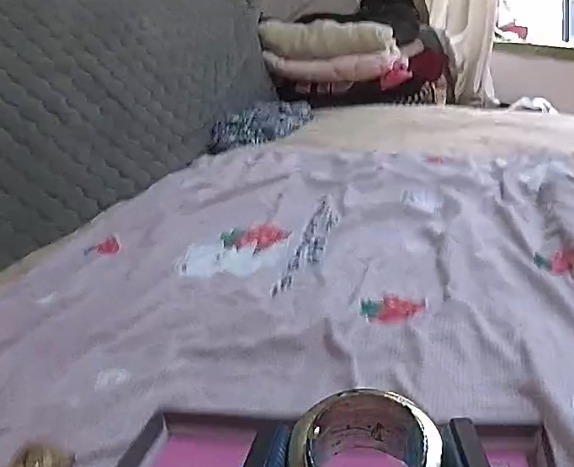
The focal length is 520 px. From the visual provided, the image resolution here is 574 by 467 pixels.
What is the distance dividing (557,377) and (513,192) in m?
0.477

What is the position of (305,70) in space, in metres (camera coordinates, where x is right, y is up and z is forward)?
(0.057, 0.623, 1.903)

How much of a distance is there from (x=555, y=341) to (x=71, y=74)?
1.006 metres

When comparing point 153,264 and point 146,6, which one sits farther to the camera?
point 146,6

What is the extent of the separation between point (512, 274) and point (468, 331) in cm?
13.7

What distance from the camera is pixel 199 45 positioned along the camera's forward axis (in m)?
1.481

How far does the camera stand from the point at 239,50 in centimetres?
169.6

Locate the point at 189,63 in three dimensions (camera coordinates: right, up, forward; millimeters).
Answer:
(-290, 493, 1425)

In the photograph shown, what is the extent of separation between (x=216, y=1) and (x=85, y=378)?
145.9cm

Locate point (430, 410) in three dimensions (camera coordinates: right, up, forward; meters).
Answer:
(0.116, -0.145, 0.395)

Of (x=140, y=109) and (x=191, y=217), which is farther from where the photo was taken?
(x=140, y=109)

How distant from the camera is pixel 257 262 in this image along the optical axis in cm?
68.8

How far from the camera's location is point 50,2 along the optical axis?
934 mm

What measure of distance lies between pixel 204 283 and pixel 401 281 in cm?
24.7

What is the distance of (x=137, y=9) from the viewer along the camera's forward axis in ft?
4.002

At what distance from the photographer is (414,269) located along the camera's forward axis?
61.4cm

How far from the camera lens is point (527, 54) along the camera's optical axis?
8.379 feet

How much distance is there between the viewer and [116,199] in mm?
1100

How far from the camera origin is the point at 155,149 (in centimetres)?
124.5

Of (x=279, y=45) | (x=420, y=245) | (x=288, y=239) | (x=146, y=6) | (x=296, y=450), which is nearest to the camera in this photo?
(x=296, y=450)

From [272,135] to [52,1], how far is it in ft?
2.461

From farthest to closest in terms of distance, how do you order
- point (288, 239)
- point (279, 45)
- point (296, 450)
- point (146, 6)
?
point (279, 45) → point (146, 6) → point (288, 239) → point (296, 450)

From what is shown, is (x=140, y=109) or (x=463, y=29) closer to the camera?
(x=140, y=109)
